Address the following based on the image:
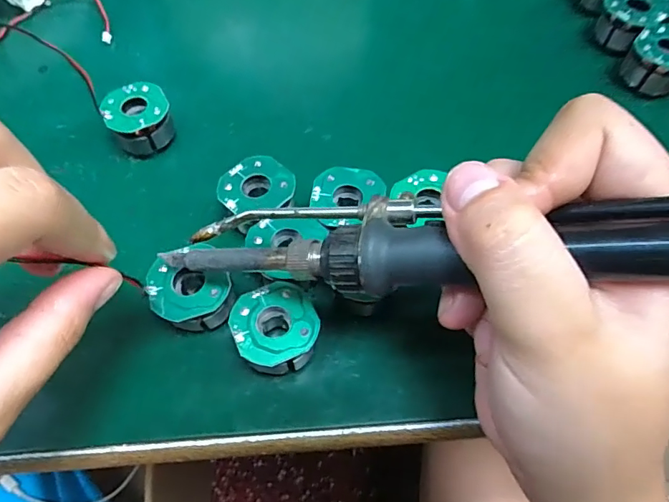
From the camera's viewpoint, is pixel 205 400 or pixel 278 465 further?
pixel 278 465

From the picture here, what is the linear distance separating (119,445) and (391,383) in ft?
0.340

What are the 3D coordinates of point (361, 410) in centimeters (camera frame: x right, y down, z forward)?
(1.0, 5.9, 17.1)

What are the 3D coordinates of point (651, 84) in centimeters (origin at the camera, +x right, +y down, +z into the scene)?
(16.1, -8.4, 25.2)

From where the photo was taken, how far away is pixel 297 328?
0.552ft

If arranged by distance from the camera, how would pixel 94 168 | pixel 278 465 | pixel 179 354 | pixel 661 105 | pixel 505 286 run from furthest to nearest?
pixel 278 465 > pixel 661 105 > pixel 94 168 > pixel 179 354 > pixel 505 286

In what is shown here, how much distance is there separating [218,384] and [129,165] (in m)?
0.124

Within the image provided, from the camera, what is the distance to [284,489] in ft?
2.484

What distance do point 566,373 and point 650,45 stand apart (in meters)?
0.215

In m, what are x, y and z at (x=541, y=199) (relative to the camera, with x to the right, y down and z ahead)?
(0.051, -0.013, 0.120)

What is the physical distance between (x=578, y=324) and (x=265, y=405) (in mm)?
112

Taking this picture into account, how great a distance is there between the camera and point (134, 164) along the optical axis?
0.778 feet

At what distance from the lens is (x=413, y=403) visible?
0.173 meters

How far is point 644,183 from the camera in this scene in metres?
0.116

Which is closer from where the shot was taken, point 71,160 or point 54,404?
point 54,404

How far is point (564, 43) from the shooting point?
0.953 ft

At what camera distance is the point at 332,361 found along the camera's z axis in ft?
0.595

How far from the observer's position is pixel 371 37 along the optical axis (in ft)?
1.072

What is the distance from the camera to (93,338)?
0.613 ft

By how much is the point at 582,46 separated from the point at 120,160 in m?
0.264

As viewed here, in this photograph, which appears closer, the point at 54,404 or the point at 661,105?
the point at 54,404

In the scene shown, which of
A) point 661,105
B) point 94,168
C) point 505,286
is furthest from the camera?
point 661,105

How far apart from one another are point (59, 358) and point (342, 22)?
28.7 cm
